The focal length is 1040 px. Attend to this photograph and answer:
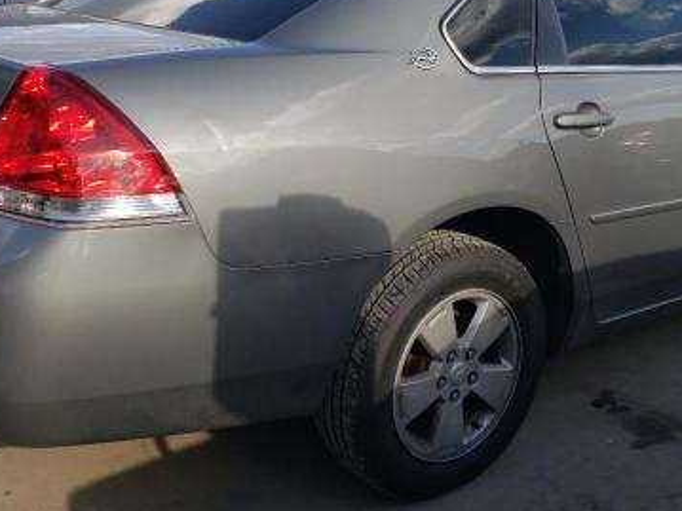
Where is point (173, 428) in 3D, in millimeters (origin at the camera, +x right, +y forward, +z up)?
(-392, 2496, -405)

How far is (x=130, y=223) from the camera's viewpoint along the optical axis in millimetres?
2263

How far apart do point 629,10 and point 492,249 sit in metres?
1.04

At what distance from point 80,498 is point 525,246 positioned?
1.47m

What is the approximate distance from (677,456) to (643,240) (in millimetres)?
680

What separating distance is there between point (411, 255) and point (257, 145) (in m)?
0.55

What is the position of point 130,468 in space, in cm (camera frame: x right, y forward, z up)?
(-61, 309, -61)

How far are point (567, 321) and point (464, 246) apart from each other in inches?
24.1

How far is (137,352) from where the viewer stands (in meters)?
2.34

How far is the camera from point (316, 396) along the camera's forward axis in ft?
8.67

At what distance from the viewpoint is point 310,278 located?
2.51m

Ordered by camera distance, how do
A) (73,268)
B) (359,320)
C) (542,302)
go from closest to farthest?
(73,268) < (359,320) < (542,302)

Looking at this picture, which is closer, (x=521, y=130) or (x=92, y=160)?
(x=92, y=160)

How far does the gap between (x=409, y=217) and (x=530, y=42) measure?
0.74 meters

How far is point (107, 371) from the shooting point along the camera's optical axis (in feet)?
7.64

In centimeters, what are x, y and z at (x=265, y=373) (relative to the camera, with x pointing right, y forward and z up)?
(-18, 253, -28)

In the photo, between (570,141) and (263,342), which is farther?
(570,141)

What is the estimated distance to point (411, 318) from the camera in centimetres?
268

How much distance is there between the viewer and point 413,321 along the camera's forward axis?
2.69 metres

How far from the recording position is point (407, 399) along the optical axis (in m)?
2.78

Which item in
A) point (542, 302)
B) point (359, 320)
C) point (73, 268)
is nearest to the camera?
point (73, 268)

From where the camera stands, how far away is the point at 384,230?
2601 mm

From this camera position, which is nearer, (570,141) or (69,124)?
(69,124)
